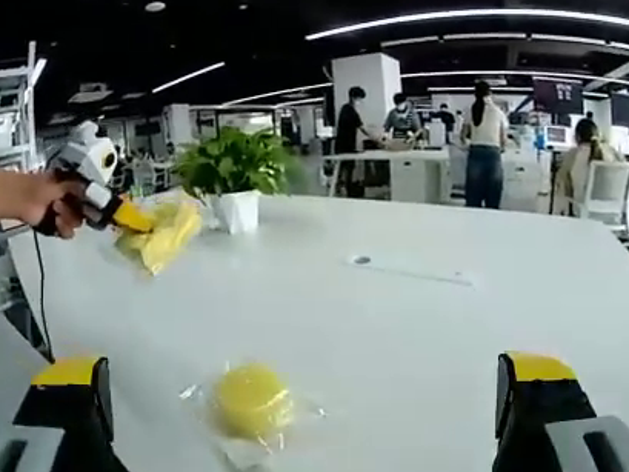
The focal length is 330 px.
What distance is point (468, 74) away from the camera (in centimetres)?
507.1

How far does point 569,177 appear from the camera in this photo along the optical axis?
1.921m

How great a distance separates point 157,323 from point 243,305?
0.517 ft

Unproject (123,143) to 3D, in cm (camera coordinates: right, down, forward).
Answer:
(-353.9, -168.4, 510.6)

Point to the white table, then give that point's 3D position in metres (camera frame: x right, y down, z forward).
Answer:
(423, 349), at (0.148, 0.155, 0.404)

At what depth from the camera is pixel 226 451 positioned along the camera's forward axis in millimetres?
255

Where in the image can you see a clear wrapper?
(251,398)

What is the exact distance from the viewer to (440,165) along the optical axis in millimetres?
3197

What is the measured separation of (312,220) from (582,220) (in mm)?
1006

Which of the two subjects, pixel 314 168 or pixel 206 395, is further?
pixel 314 168

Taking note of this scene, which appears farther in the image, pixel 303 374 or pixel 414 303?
pixel 414 303

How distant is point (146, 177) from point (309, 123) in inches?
122.27

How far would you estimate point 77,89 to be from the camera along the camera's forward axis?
4.112 meters

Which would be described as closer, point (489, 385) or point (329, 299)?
point (489, 385)

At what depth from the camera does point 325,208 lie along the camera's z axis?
51.40 inches

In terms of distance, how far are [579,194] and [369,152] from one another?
238.2 centimetres

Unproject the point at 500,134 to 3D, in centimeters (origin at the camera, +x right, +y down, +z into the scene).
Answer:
(162.4, -85.7, 238.6)

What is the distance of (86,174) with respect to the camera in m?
0.344

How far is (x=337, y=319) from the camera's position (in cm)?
50.4

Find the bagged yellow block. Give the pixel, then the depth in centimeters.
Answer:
(163, 228), 34.1 centimeters

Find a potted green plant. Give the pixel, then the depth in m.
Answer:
(228, 174), 0.890 m
